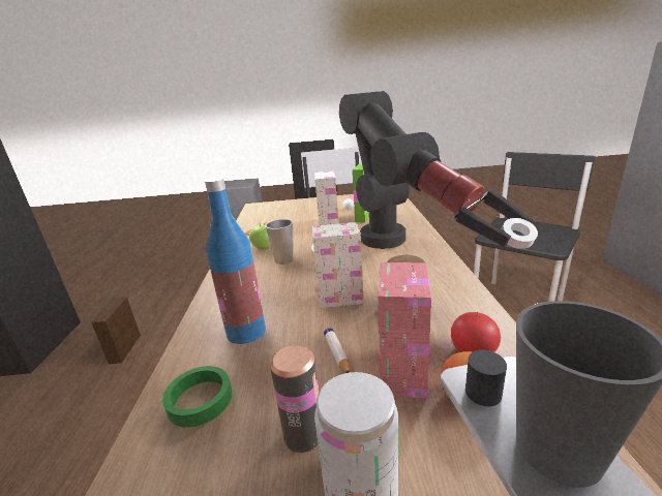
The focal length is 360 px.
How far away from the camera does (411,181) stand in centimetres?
74.7

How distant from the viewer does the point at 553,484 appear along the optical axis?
9.69 inches

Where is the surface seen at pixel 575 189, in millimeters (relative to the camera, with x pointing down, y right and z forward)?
(-309, 1291, 1921)

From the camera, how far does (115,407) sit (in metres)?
1.678

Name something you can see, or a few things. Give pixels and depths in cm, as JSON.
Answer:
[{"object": "box", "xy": [338, 265], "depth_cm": 72.4}]

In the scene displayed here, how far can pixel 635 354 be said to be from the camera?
23.3 cm

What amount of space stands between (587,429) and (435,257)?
73.4 centimetres

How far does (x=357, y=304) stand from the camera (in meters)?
0.764

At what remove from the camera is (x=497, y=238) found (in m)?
0.636

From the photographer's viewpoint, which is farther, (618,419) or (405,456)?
(405,456)

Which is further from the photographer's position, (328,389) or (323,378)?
(323,378)

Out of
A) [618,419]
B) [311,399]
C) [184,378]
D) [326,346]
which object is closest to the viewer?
[618,419]

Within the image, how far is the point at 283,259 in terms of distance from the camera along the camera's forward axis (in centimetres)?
95.9

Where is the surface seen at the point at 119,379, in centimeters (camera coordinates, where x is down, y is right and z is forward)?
(66.8, -107.2, 184.4)

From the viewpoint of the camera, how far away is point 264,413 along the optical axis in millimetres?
526

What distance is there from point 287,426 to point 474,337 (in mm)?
308

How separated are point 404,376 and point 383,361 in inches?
1.57

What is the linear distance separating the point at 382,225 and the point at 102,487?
0.785 m
